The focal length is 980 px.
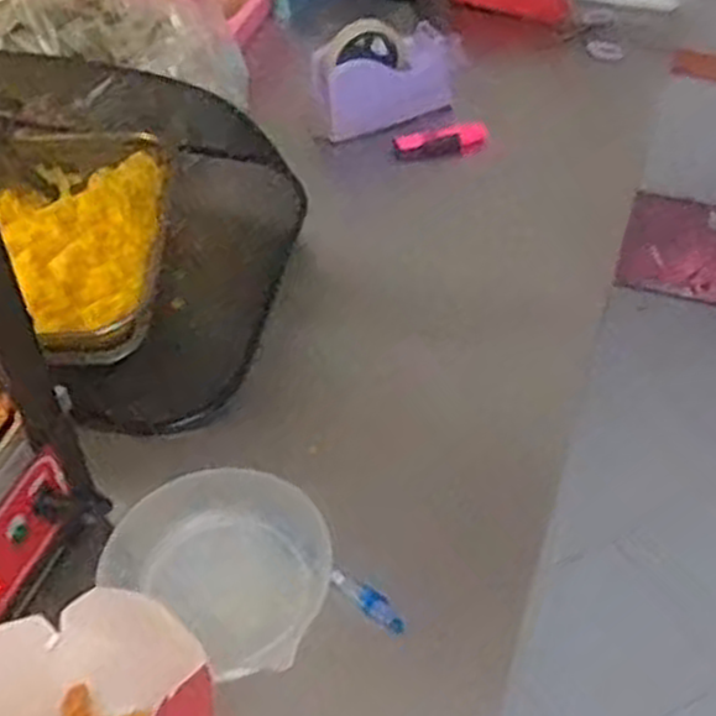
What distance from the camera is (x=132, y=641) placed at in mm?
493

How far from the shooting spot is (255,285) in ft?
2.642

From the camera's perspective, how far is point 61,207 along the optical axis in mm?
834

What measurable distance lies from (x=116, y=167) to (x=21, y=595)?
40.6cm

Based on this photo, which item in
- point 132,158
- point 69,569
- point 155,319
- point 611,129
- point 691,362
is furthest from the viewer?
point 691,362

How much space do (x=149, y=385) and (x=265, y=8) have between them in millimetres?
493

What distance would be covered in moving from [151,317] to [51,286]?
8.3 centimetres

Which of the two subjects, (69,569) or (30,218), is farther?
(30,218)

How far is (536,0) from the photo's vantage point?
1026mm

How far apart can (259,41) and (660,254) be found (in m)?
0.671

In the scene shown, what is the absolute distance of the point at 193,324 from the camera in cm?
79.1

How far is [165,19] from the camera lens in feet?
3.115

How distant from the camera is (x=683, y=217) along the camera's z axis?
1.369 meters

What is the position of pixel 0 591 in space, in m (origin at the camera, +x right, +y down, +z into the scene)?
(-0.208, 0.137, 0.592)

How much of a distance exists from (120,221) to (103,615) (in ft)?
1.378

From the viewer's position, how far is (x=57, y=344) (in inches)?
29.91

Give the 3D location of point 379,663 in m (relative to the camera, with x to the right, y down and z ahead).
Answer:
(0.020, 0.285, 0.909)

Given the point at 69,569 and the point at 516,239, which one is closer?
the point at 69,569

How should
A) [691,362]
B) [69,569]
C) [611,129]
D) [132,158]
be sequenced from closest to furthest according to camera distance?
[69,569], [132,158], [611,129], [691,362]

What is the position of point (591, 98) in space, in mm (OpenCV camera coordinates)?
(250, -277, 1041)

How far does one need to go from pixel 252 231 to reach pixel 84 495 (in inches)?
10.31

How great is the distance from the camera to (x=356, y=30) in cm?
90.6
